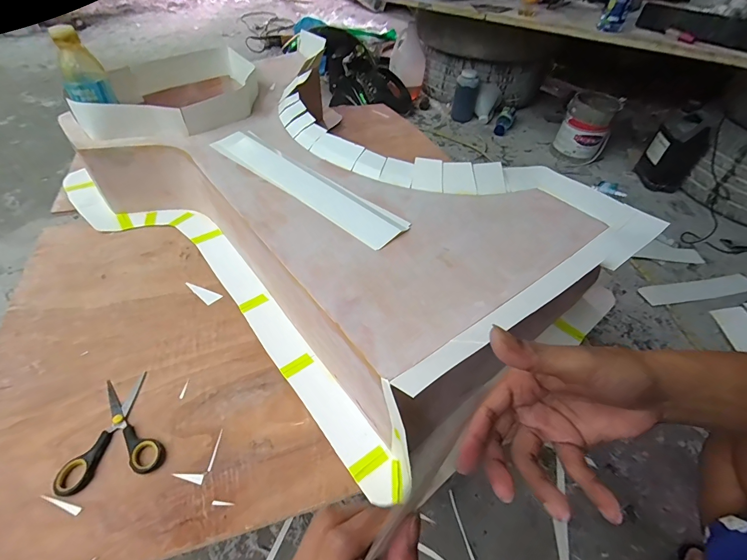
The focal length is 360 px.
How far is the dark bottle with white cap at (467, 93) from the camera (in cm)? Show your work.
Opposite edges: (470, 69), (460, 123)
Real span across the view ≈ 23.4 cm
Span in the image = √((470 − 460)² + (123 − 69)²) = 55 px
Depth = focal length × real span / span in the image = 360 × 23.4 / 55 = 153.2 cm
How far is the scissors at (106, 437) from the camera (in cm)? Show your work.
Opposite edges: (53, 481), (166, 453)
Real span across the view ≈ 13.1 cm
Span in the image = √((166 − 53)² + (481 − 453)²) = 116 px
Depth = focal length × real span / span in the image = 360 × 13.1 / 116 = 40.7 cm
